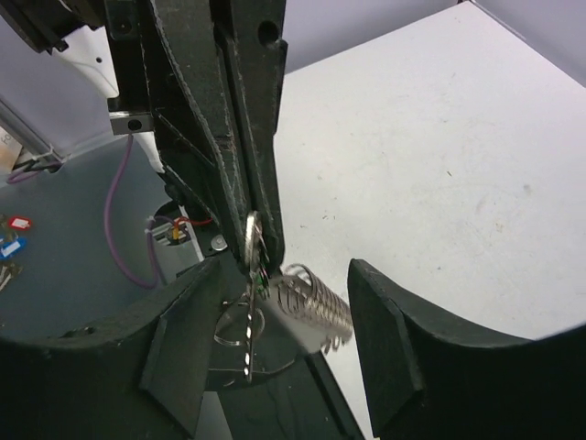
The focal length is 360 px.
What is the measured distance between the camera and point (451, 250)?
1.885ft

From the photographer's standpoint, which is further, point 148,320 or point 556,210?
point 556,210

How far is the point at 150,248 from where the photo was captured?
2.050 ft

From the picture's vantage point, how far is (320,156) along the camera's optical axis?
2.265ft

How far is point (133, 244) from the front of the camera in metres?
0.64

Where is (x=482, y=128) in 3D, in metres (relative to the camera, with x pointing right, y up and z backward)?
(0.366, 0.172, -0.686)

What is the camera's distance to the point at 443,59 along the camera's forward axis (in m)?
0.79

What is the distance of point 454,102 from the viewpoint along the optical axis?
724 mm

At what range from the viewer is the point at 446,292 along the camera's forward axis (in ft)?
1.78

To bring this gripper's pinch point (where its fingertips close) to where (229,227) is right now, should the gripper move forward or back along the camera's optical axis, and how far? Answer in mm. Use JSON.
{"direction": "back", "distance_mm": 20}

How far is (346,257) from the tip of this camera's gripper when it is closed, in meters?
0.45

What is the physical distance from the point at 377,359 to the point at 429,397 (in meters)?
0.04

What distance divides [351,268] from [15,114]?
750 millimetres

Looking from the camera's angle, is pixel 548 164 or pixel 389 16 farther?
pixel 389 16

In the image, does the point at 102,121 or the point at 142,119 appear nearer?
the point at 142,119

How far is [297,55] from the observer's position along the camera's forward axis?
84.0 centimetres

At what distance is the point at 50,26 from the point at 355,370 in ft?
1.87

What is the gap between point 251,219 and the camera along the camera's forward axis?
0.403 feet

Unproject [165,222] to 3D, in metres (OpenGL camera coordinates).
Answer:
(-0.225, -0.006, -0.643)

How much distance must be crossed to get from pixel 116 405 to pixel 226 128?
0.286 feet

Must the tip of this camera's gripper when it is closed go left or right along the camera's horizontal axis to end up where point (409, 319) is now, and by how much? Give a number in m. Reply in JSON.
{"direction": "right", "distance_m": 0.030}

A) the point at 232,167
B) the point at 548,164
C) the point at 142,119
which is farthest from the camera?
the point at 548,164

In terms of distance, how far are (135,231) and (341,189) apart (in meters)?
0.38

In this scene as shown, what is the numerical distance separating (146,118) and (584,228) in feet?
2.22

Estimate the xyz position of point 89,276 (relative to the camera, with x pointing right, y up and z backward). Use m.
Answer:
(-0.346, -0.099, -0.614)

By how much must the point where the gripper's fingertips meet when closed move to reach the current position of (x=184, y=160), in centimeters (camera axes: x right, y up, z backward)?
(-4.4, 4.4, -1.0)

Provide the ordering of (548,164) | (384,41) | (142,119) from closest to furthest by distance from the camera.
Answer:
1. (142,119)
2. (548,164)
3. (384,41)
